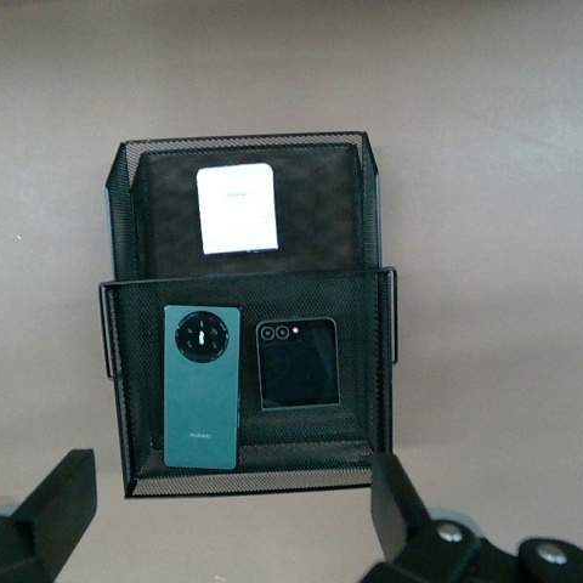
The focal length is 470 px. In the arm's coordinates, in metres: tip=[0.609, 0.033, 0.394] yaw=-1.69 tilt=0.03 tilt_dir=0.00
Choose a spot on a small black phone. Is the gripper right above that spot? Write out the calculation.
Small black phone: pixel (298, 362)
Spot straight below the gripper: (255, 334)
Offset right in the picture ≈ 0.038 m
Offset up in the picture ≈ -0.027 m
Picture right, in the arm's axes = (cos(yaw), sin(yaw)) = (cos(-1.69), sin(-1.69)) = (-0.119, -0.993)
Picture up, in the arm's axes = (-sin(yaw), cos(yaw)) = (0.993, -0.119)
Move = offset right × picture right + offset up × picture up = 0.038 × (-0.119, -0.993) + (-0.027) × (0.993, -0.119) = (-0.031, -0.035) m
Target = tip + move = (0.609, 0.033) + (-0.031, -0.035) = (0.578, -0.002) m
Length of the move = √((-0.031)² + (-0.035)²) = 0.047 m
Lined up (within 0.02 m)? 0.047 ≥ 0.02, so no
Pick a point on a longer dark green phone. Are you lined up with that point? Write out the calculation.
Longer dark green phone: pixel (203, 386)
Spot straight below the gripper: (255, 334)
Offset right in the picture ≈ -0.049 m
Offset up in the picture ≈ -0.049 m
Picture right, in the arm's axes = (cos(yaw), sin(yaw)) = (cos(-1.69), sin(-1.69)) = (-0.119, -0.993)
Picture up, in the arm's axes = (-sin(yaw), cos(yaw)) = (0.993, -0.119)
Move = offset right × picture right + offset up × picture up = -0.049 × (-0.119, -0.993) + (-0.049) × (0.993, -0.119) = (-0.043, 0.054) m
Target = tip + move = (0.609, 0.033) + (-0.043, 0.054) = (0.566, 0.087) m
Length of the move = √((-0.043)² + 0.054²) = 0.069 m
Lined up (within 0.02 m)? 0.069 ≥ 0.02, so no
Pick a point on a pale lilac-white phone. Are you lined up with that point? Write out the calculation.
Pale lilac-white phone: pixel (238, 209)
Spot straight below the gripper: (255, 334)
Offset right in the picture ≈ -0.021 m
Offset up in the picture ≈ 0.121 m
Picture right, in the arm's axes = (cos(yaw), sin(yaw)) = (cos(-1.69), sin(-1.69)) = (-0.119, -0.993)
Picture up, in the arm's axes = (-sin(yaw), cos(yaw)) = (0.993, -0.119)
Move = offset right × picture right + offset up × picture up = -0.021 × (-0.119, -0.993) + 0.121 × (0.993, -0.119) = (0.123, 0.006) m
Target = tip + move = (0.609, 0.033) + (0.123, 0.006) = (0.732, 0.039) m
Length of the move = √(0.123² + 0.006²) = 0.123 m
Lined up (within 0.02 m)? 0.123 ≥ 0.02, so no
